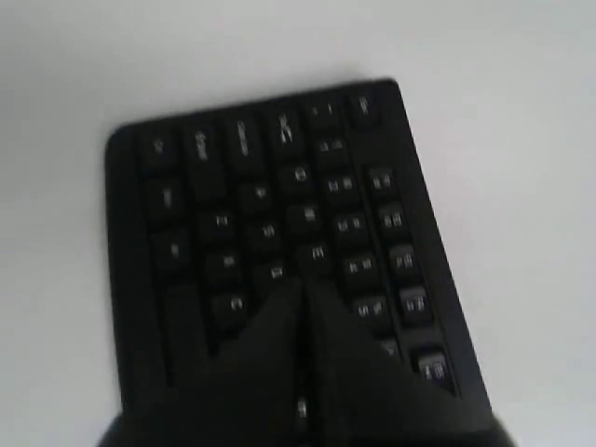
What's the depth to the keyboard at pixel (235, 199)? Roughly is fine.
20 centimetres
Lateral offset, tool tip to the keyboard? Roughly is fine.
left 3 centimetres
